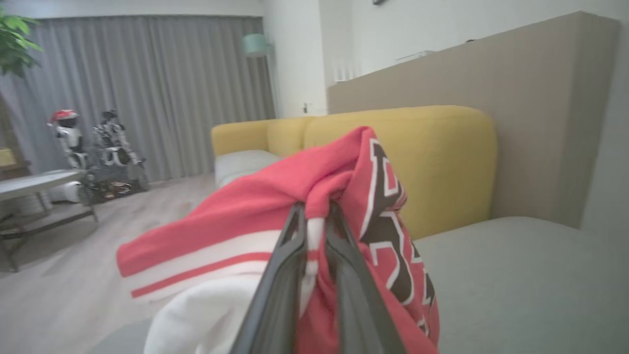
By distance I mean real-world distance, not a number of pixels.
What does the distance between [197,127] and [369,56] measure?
264.8 cm

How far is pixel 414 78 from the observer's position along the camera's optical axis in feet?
3.554

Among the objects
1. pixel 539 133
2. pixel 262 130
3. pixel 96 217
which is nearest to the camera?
pixel 539 133

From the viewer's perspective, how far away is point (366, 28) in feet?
5.664

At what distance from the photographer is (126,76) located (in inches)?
116.69

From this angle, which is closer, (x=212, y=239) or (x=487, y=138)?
(x=212, y=239)

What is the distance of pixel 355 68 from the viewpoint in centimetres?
193.7

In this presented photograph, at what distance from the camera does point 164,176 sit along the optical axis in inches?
132.67

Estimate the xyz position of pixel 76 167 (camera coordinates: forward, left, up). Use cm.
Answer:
(265.6, 275.1, 24.0)

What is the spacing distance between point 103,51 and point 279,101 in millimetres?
2237

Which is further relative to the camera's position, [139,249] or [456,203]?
[456,203]

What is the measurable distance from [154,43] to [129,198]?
6.632 ft

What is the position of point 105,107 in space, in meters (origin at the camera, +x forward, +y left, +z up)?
(2.958, 2.671, 1.026)

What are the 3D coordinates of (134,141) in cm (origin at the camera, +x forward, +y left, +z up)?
(314.8, 241.8, 62.1)

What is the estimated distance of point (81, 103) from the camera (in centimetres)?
285.4

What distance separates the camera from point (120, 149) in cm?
273.8

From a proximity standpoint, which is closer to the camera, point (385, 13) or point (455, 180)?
point (455, 180)

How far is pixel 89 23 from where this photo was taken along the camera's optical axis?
2706 millimetres

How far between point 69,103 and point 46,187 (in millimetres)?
2267

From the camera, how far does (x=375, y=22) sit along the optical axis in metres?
1.628

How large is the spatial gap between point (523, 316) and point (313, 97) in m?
2.135

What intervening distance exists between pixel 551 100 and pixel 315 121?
3.774 feet

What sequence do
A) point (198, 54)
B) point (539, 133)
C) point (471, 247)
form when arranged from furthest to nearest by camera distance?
point (198, 54), point (539, 133), point (471, 247)
